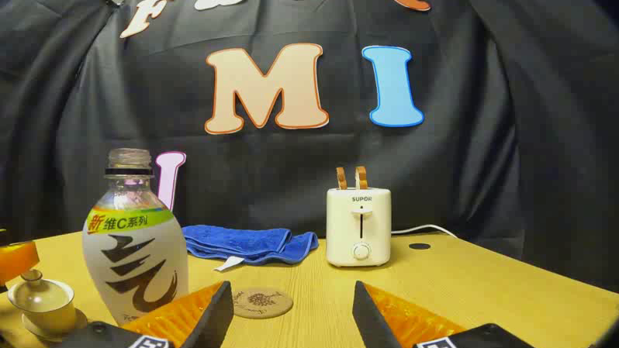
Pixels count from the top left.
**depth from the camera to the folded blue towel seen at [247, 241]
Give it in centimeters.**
48.0 centimeters

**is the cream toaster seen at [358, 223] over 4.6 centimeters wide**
yep

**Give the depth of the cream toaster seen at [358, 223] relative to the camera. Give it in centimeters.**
34.7 centimeters

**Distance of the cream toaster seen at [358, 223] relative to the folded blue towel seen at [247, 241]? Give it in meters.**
0.243 meters

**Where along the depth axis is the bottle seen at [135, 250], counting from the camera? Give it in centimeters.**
9.2 centimeters

